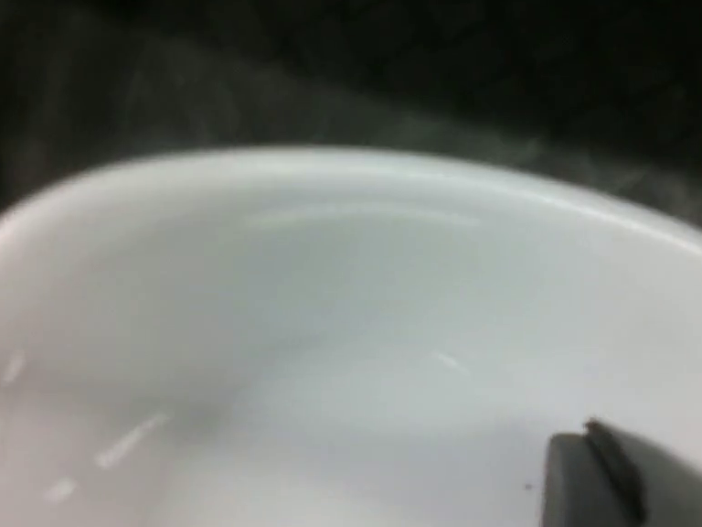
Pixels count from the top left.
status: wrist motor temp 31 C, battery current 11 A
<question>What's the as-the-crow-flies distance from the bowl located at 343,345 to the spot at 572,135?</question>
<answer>4.9 centimeters</answer>
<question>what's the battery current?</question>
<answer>11 A</answer>
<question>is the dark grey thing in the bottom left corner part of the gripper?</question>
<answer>It's in the bottom right corner.</answer>
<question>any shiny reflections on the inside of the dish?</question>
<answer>Yes, there are a few bright glare spots on its inner surface.</answer>
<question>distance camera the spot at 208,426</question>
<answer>13.1 centimeters</answer>
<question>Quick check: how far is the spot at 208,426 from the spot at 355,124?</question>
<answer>5.3 centimeters</answer>
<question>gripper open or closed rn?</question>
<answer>It looks closed, with the two dark tips at the edge of the view pressed together.</answer>
